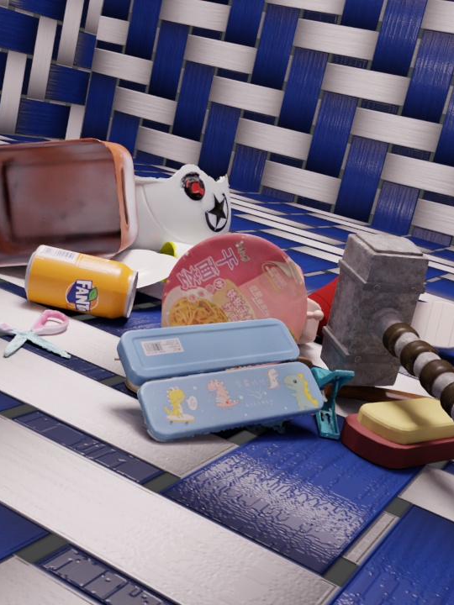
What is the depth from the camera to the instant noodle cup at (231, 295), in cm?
97.4
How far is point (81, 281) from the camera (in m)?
1.019
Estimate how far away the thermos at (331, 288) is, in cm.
121.8
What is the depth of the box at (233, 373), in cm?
80.2
